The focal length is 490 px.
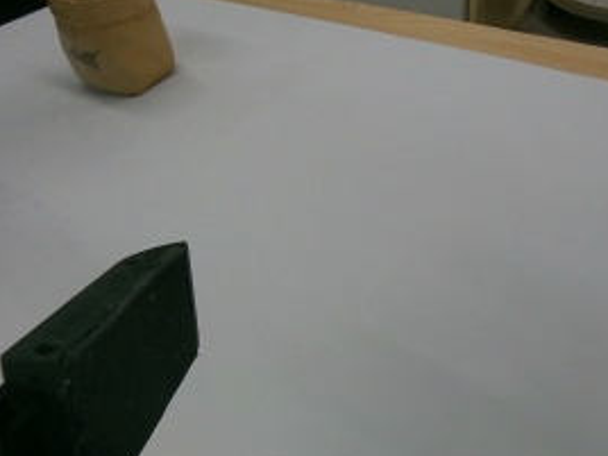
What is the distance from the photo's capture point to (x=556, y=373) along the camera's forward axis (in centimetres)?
19.1

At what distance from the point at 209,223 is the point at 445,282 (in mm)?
138

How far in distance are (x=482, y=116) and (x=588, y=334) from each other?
6.99 inches

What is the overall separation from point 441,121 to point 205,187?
162 mm

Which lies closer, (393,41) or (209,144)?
(209,144)

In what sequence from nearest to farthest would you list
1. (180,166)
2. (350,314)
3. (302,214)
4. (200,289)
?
1. (350,314)
2. (200,289)
3. (302,214)
4. (180,166)

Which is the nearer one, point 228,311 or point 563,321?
point 563,321

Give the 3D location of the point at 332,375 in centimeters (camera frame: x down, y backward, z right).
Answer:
(6.3, -20.9, 1.3)

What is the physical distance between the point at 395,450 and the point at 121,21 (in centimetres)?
35.0

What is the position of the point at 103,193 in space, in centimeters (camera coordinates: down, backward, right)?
(-2.1, -32.7, -12.4)

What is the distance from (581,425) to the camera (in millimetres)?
174

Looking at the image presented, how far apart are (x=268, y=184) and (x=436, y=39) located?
25.8 cm

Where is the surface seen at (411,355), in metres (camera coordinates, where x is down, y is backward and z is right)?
(0.055, -0.209, 0.047)

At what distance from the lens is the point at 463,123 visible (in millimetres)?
325

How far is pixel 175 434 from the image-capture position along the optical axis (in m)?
0.203

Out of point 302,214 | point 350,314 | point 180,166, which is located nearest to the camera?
point 350,314

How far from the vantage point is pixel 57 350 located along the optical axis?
0.212ft

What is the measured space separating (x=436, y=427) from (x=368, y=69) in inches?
11.61

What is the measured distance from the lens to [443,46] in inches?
16.10

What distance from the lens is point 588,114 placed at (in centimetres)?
31.1

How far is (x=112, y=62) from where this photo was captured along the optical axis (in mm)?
395

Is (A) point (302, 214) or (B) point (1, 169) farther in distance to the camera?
(B) point (1, 169)

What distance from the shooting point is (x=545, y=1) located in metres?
1.791
